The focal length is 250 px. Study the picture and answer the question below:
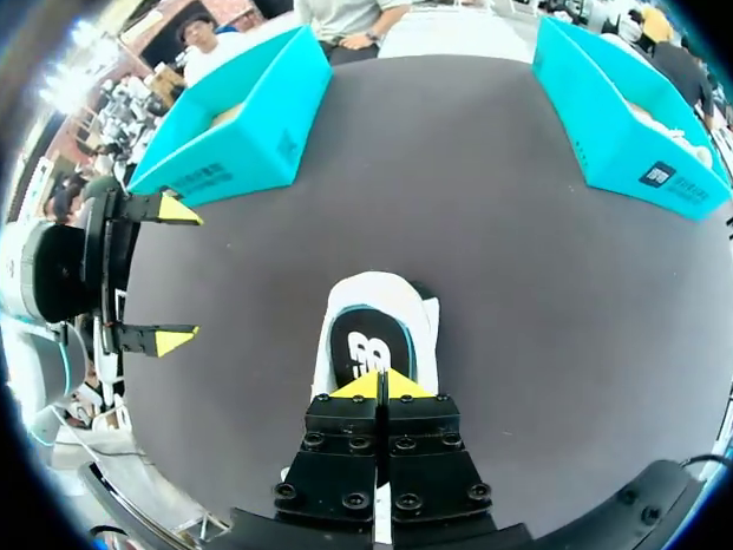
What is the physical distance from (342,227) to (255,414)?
27.1 cm

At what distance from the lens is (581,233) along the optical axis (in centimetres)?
21.0

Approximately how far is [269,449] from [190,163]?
0.404 m

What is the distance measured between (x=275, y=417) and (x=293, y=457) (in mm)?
58

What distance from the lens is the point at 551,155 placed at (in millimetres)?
238

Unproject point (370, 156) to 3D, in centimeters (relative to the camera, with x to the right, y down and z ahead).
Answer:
(0.3, -15.9, 30.7)

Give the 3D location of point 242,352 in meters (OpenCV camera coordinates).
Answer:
(-0.168, 0.102, 0.293)

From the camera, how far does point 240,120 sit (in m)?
0.205

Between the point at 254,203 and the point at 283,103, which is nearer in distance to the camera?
the point at 283,103

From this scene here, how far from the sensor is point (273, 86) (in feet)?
0.781

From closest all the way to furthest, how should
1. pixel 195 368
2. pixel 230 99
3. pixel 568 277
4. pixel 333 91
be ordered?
pixel 568 277 → pixel 195 368 → pixel 333 91 → pixel 230 99

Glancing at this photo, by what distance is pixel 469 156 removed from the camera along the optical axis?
0.885 feet

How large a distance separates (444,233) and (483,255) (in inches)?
1.92

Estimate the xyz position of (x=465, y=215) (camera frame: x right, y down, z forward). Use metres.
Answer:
(0.109, -0.067, 0.255)

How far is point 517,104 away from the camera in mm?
268

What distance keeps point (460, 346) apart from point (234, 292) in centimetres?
30.0

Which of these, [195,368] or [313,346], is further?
[195,368]

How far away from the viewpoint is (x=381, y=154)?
0.994 feet

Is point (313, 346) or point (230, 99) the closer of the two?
point (313, 346)

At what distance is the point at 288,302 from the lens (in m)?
0.289

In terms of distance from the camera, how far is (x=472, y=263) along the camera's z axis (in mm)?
242

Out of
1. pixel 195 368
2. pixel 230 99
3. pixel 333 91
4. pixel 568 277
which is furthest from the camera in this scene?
pixel 230 99

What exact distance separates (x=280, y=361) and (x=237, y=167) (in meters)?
0.260
